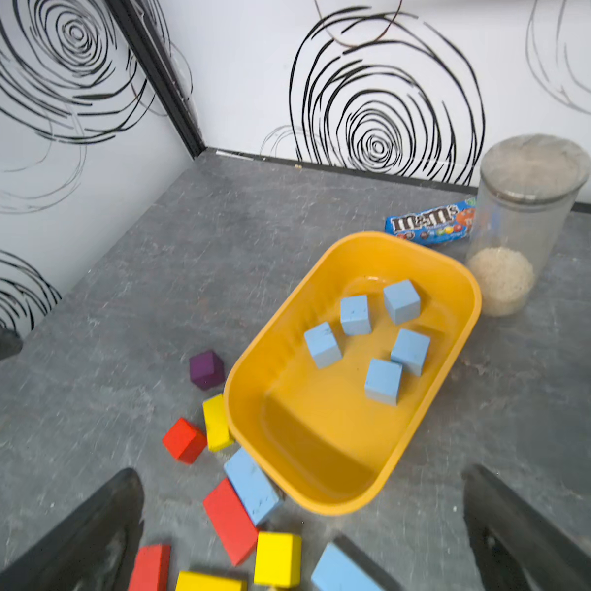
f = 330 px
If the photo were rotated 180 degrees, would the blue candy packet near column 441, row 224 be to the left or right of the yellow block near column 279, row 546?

left

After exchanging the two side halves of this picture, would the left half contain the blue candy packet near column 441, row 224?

yes

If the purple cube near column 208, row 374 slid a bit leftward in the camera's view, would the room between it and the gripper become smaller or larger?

larger

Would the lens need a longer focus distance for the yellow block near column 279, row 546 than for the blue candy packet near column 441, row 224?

no

